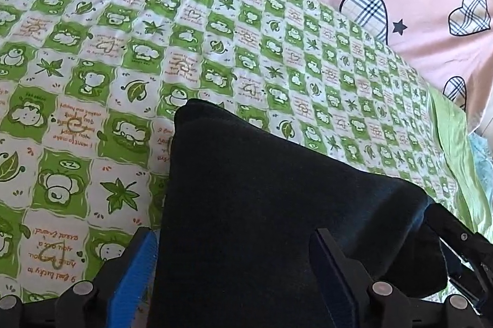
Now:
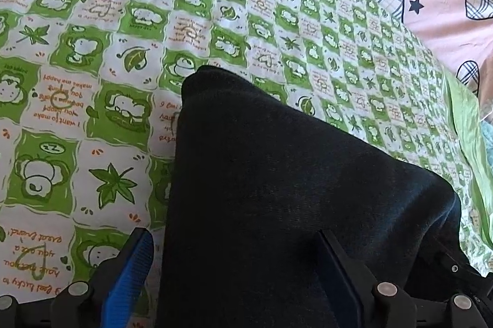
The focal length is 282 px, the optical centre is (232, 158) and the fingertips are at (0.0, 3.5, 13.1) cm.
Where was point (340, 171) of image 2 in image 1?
[313, 186]
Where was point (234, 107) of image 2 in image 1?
[216, 133]
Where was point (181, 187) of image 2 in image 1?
[173, 199]
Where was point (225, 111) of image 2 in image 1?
[209, 136]
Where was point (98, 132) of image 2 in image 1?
[107, 152]
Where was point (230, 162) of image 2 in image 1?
[213, 175]
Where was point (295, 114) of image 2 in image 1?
[271, 139]
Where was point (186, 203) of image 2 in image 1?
[177, 212]
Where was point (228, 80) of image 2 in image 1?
[211, 111]
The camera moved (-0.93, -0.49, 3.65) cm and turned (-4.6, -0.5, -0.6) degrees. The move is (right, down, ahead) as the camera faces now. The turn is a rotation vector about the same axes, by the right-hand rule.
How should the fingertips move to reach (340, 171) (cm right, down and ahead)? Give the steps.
In image 1: (313, 186)
Lens distortion: too large to triangulate
Depth ≈ 13.9 cm
Right of the camera ≈ 5.6 cm
Down from the camera ≈ 0.7 cm
From the fingertips = (right, down, depth) - fingertips = (5.6, 0.7, 13.9) - (0.0, 3.5, 13.1) = (5.6, -2.8, 0.8) cm
Would closing now pinch that exact spot? no
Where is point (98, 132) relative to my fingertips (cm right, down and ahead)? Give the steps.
In image 1: (107, 152)
Lens distortion: too large to triangulate
Depth ≈ 15.3 cm
Right of the camera ≈ -8.0 cm
Down from the camera ≈ -1.6 cm
From the fingertips = (right, down, depth) - fingertips = (-8.0, -1.6, 15.3) - (0.0, 3.5, 13.1) = (-8.0, -5.1, 2.2) cm
Would closing now pinch that exact spot? no
